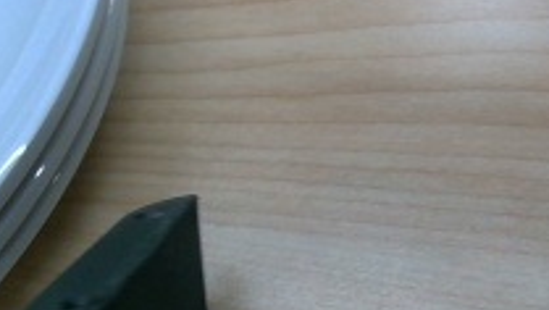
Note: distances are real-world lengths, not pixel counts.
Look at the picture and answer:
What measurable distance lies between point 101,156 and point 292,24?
5.4 cm

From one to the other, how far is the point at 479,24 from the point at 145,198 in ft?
0.285

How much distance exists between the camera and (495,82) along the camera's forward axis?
125 mm

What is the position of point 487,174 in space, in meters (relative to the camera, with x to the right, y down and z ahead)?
(0.044, 0.004, 0.113)

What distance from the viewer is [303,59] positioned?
137mm

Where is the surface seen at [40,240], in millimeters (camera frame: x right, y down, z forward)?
(-45, 17, 121)

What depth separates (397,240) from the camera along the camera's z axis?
0.108m

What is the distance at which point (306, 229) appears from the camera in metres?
0.113

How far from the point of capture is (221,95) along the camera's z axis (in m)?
0.134

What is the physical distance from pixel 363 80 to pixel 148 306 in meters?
0.077

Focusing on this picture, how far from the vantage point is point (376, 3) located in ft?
0.471

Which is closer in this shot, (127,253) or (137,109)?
(127,253)

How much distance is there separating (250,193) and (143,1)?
65 mm

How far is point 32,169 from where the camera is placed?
9.1 cm

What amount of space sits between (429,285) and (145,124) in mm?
71

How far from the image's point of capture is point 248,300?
10.7 centimetres

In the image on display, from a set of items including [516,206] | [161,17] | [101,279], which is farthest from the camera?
[161,17]

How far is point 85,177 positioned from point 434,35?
85mm

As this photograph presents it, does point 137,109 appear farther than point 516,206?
Yes

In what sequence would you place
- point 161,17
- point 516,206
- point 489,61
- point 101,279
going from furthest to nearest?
point 161,17
point 489,61
point 516,206
point 101,279

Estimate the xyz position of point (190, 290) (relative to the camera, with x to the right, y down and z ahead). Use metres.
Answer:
(-0.012, 0.020, 0.085)

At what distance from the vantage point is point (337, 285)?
0.347ft

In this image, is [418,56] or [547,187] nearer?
[547,187]
